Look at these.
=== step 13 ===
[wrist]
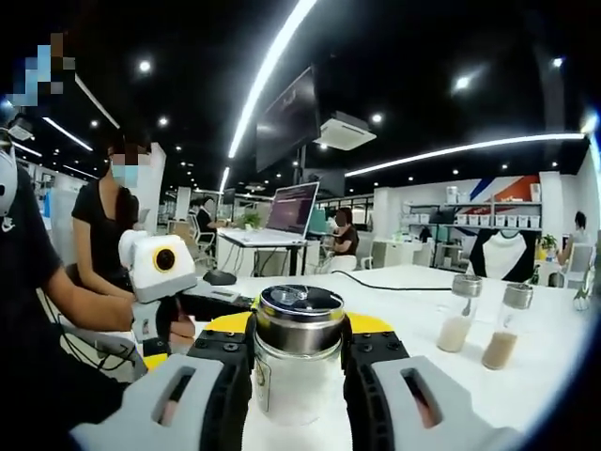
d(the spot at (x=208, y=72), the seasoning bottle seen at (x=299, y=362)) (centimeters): 313
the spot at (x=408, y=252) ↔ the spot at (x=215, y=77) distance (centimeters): 417
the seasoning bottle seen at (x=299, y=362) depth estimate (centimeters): 8
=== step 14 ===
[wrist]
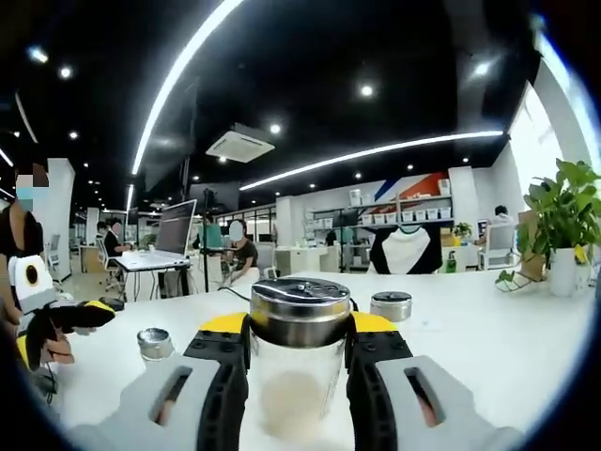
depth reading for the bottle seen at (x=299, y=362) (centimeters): 8
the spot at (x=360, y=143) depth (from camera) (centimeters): 372
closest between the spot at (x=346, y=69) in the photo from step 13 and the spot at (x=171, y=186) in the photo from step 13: spot at (x=346, y=69) in the photo from step 13
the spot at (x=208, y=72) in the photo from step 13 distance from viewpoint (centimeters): 193
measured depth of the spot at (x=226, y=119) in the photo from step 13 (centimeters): 323
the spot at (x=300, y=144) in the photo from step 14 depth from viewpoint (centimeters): 377
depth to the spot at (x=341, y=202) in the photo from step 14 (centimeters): 543
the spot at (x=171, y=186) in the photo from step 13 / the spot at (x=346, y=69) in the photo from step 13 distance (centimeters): 566
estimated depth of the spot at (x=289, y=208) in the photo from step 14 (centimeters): 579
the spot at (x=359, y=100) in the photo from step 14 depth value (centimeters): 242
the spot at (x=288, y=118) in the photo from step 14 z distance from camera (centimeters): 294
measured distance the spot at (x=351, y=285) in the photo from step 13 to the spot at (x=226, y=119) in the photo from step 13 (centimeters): 376
